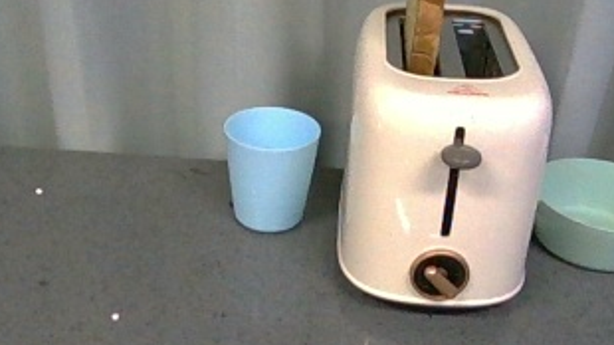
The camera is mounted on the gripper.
please estimate depth for the toaster
In mm, please. Roughly is fine. -> 479
I'm wondering whether the toaster is less wide than 80 millimetres. Answer yes or no. -> no
